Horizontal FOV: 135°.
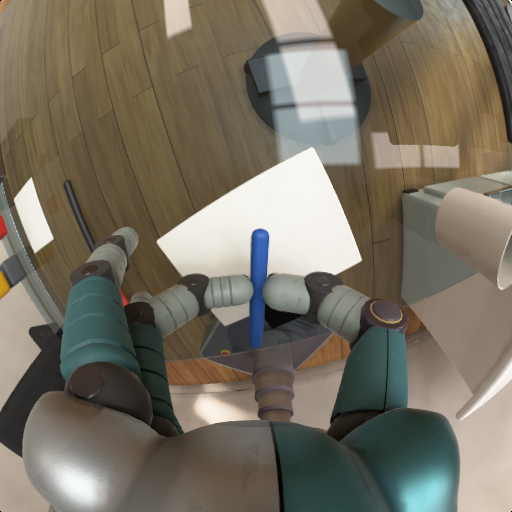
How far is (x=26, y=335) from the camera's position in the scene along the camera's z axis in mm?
1051

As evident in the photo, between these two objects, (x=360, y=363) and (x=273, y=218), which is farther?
(x=273, y=218)

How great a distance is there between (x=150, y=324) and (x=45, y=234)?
1.100 ft

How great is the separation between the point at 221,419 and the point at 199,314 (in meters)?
1.64

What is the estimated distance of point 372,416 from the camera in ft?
0.20

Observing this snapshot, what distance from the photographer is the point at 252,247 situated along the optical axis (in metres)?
0.16

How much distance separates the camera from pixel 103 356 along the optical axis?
0.171ft

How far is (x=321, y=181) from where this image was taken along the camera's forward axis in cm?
22.5

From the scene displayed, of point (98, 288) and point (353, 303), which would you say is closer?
point (98, 288)

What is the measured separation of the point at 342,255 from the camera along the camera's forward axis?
0.26 meters

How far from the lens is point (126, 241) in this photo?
16.0 cm

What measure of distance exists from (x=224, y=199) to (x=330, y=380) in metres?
1.61

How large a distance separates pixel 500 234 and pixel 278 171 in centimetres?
27.1

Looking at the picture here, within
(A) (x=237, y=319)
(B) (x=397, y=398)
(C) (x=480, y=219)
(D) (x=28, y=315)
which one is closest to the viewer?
(B) (x=397, y=398)

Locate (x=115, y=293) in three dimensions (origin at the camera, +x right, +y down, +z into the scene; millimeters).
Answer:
(-71, 19, 93)

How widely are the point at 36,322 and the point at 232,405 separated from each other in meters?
1.94

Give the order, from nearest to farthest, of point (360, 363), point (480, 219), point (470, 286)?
point (360, 363) < point (480, 219) < point (470, 286)

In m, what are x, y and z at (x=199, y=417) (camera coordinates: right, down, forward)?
(-0.442, 1.263, 1.336)

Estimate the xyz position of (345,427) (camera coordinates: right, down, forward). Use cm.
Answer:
(3.6, 6.8, 6.2)

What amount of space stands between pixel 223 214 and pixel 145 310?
0.15m

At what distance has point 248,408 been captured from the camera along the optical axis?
1.34 meters

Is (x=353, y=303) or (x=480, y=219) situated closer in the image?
(x=353, y=303)

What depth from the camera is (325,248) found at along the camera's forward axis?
259mm
